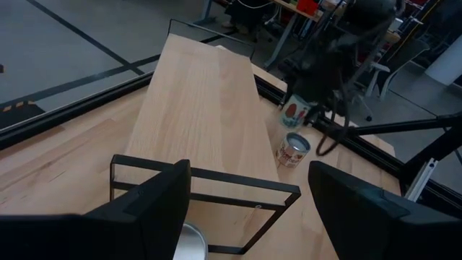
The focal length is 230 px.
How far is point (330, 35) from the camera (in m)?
0.402
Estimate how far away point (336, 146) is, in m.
0.704
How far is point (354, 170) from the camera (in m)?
0.653
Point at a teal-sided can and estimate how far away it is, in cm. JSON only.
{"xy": [296, 109], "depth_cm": 54.7}
